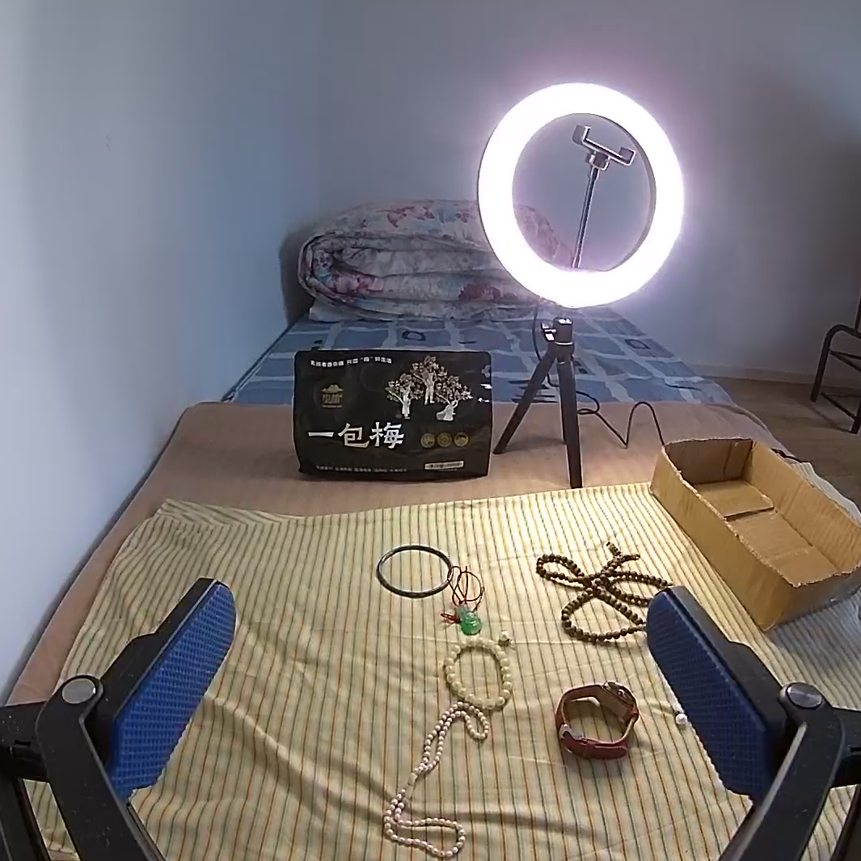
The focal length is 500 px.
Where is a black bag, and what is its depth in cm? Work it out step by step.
Pixel: (373, 414)
Edge pixels: (293, 415), (491, 415)
Apparent size = 491 - 293 = 198 px
Physical size ≈ 23.5 cm
Depth = focal length × physical size / apparent size = 500 × 23.5 / 198 = 59.3 cm
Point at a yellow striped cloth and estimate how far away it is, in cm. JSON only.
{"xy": [265, 808], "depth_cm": 24.5}
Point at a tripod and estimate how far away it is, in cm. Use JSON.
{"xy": [557, 334], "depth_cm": 56.7}
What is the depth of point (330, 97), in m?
1.442
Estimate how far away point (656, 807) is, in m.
0.241
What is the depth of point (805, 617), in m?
0.370
